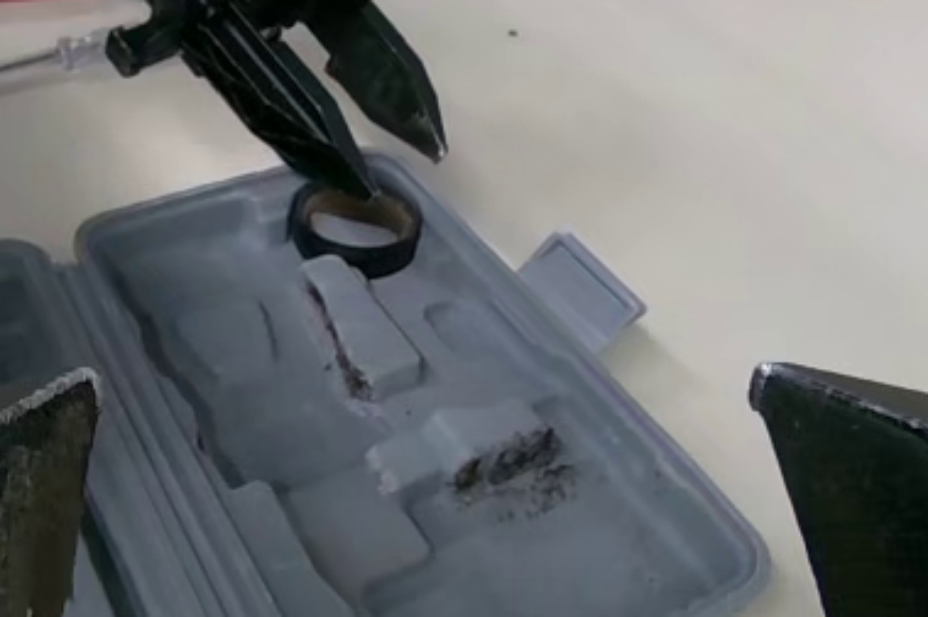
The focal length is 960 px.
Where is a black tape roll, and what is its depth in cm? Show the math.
Location: (392, 211)
Edges: (291, 227), (420, 236)
Span in the image = sqrt((420 - 291)^2 + (236 - 227)^2) = 129 px
Physical span: about 4.2 cm
Distance from the camera = focal length * physical span / span in the image = 960 * 4.2 / 129 = 31.3 cm
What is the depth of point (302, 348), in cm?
28.3
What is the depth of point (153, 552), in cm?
22.7
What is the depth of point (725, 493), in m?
0.260
